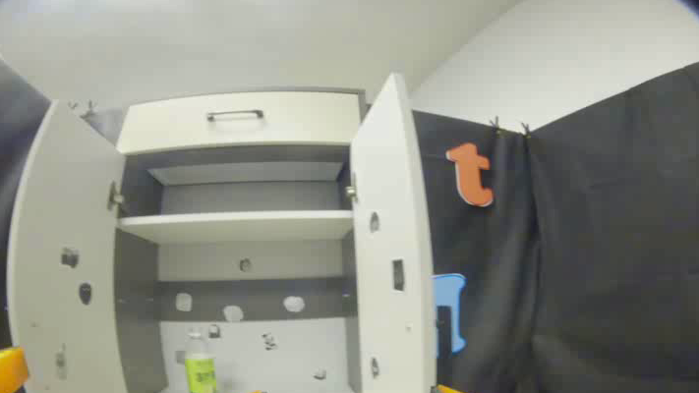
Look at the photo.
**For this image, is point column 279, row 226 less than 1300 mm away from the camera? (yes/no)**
yes

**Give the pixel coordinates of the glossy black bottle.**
No glossy black bottle in view, so I can't say.

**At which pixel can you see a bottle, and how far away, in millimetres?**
column 200, row 379, 486 mm

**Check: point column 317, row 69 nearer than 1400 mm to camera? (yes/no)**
no

